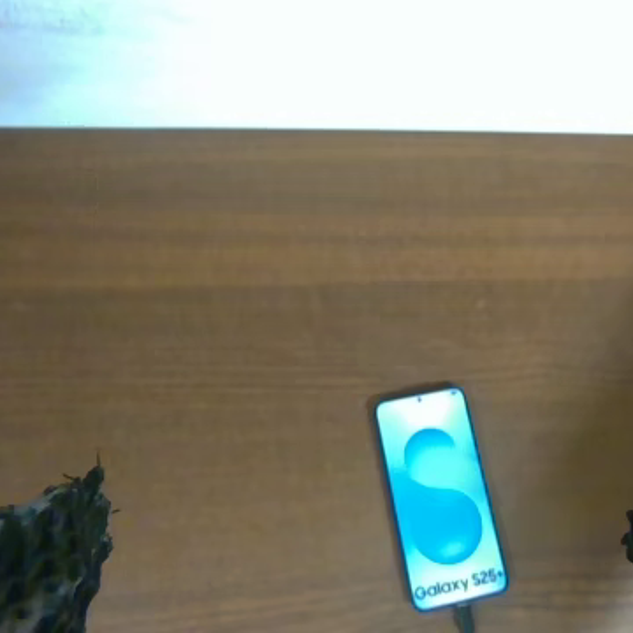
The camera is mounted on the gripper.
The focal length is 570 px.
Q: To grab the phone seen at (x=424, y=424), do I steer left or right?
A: Right
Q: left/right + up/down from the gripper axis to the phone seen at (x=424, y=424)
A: 3.5 cm right, 20.6 cm down
